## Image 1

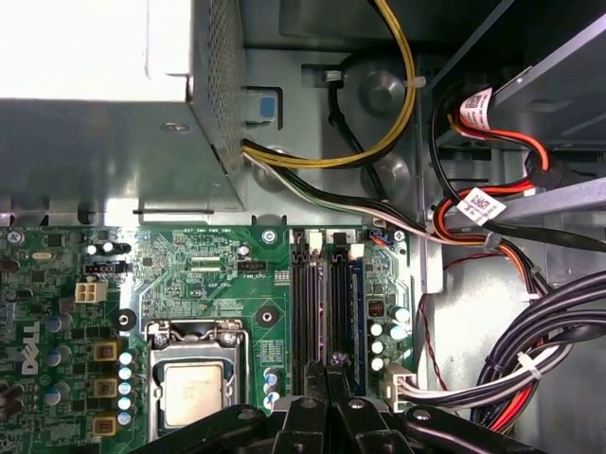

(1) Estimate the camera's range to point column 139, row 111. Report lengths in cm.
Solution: 7.0
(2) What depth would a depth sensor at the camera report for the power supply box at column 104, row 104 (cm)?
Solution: 6.7
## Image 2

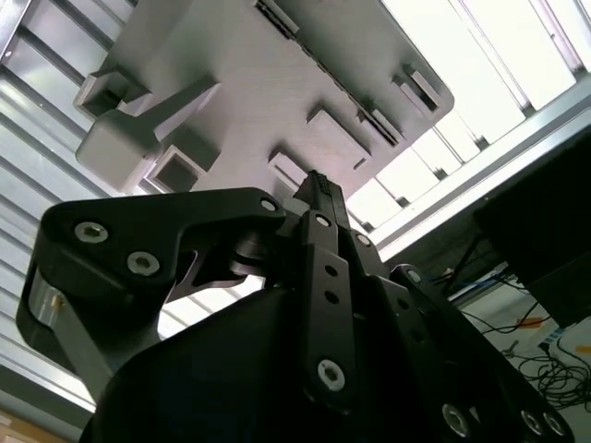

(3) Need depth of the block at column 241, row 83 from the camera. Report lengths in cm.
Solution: 27.5
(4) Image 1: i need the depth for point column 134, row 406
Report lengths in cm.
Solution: 19.1
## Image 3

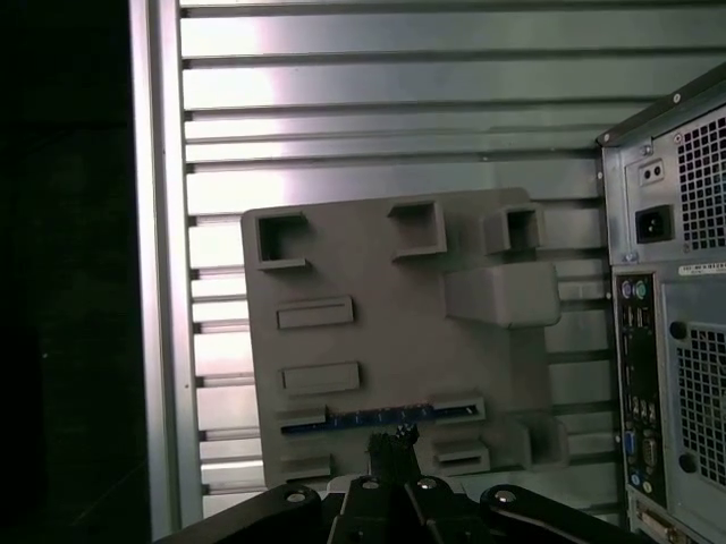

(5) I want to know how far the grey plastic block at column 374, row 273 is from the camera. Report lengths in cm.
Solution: 32.9
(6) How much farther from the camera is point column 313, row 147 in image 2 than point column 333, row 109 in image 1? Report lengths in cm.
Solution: 7.3
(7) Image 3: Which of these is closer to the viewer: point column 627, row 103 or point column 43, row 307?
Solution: point column 627, row 103
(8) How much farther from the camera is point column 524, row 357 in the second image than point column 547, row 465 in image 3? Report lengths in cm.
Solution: 104.8
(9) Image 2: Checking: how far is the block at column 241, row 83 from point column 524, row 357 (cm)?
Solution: 152.3
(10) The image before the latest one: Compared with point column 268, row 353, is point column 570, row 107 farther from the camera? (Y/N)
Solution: Y
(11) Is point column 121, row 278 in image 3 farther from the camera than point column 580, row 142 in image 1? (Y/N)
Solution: Y
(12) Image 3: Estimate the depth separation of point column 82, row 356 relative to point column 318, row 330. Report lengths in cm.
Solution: 76.0
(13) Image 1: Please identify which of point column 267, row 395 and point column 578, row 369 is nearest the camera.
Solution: point column 267, row 395
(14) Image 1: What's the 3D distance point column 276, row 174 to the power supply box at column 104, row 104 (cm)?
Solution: 13.5
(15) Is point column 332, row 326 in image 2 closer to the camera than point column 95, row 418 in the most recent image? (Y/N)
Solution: Y
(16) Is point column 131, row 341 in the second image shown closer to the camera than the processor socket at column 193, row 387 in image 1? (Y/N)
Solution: Y
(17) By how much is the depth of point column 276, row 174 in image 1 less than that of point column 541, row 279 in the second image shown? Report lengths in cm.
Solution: 72.0
